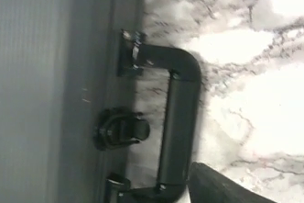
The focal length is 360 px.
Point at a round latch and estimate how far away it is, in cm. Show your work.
Position in the image: (121, 128)
Endpoints: (118, 108), (123, 147)
Apparent size = √((123 - 118)² + (147 - 108)²) = 39 px
Real size ≈ 3.1 cm
Distance = focal length · real size / apparent size = 360 · 3.1 / 39 = 28.6 cm
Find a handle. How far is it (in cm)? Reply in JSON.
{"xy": [176, 122], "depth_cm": 29.2}
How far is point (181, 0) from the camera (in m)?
0.303
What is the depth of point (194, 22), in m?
0.299
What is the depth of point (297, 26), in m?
0.261
